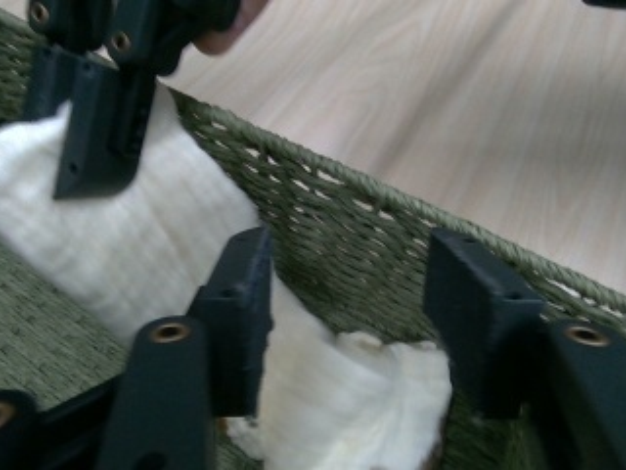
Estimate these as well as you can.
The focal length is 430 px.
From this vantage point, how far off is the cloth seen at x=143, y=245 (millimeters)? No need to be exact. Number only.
146
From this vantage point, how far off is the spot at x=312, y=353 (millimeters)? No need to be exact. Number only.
218
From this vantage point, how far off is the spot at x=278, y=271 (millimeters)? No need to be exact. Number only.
261
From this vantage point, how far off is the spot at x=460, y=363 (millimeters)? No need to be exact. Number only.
84
